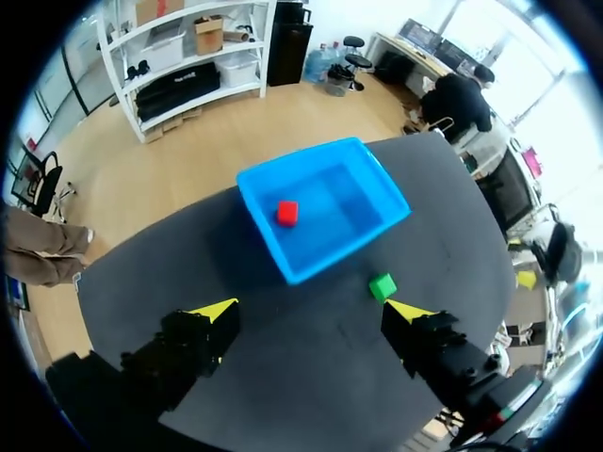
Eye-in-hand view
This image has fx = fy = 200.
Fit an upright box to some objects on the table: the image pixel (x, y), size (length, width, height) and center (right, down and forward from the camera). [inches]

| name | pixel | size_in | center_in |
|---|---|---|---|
| green cube | [382, 286] | [1.6, 1.3, 1.1] | [5.1, 4.0, 11.6] |

